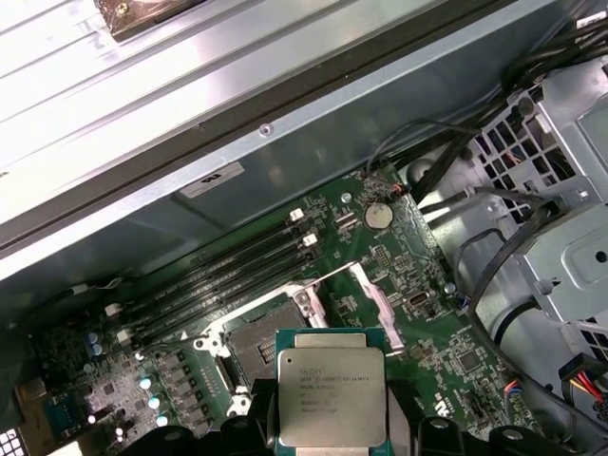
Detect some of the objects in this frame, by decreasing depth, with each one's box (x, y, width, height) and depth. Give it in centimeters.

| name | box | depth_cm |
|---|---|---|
| black cable | [420, 191, 48, 24] | 29.6 |
| black cable | [494, 299, 46, 48] | 27.7 |
| green motherboard | [32, 169, 476, 285] | 27.5 |
| black cable | [365, 119, 115, 67] | 25.4 |
| black cable | [560, 381, 18, 63] | 24.6 |
| black cable | [453, 228, 53, 66] | 24.2 |
| black cable | [474, 186, 72, 22] | 24.2 |
| black cable | [19, 277, 105, 53] | 23.6 |
| black cable | [467, 207, 141, 231] | 20.9 |
| silver coin cell battery | [277, 347, 110, 100] | 14.8 |

